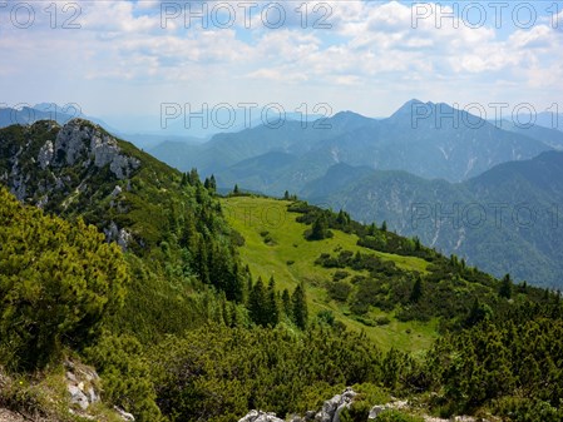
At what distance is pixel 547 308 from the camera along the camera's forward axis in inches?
1612

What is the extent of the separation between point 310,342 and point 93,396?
76.4 ft

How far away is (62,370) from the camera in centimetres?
1739

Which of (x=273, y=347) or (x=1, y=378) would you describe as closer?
(x=1, y=378)

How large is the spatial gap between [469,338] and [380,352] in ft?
31.3

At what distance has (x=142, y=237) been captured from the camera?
76.2 meters

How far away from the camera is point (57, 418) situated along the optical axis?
50.0ft

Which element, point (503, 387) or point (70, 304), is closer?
point (70, 304)

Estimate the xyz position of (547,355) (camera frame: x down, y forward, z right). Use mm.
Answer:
(7394, 23804, 13622)

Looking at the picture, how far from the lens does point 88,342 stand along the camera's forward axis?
20424 mm

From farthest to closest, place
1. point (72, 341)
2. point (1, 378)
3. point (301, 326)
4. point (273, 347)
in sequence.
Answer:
point (301, 326)
point (273, 347)
point (72, 341)
point (1, 378)

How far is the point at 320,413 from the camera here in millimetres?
25146

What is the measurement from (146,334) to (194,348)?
392 inches

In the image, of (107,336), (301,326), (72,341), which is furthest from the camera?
(301,326)

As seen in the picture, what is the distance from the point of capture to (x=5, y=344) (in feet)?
52.0

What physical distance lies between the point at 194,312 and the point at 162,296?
5.29 m

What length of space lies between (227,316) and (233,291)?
16.7m

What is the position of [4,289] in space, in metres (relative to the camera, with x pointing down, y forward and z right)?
(2.69, 15.90, -9.44)

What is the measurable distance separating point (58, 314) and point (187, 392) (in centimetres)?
1610

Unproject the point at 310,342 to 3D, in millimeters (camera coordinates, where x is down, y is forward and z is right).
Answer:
(11079, 39145, 2423)

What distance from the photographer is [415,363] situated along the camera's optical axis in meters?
28.1

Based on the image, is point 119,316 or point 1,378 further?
point 119,316

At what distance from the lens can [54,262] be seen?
57.3ft
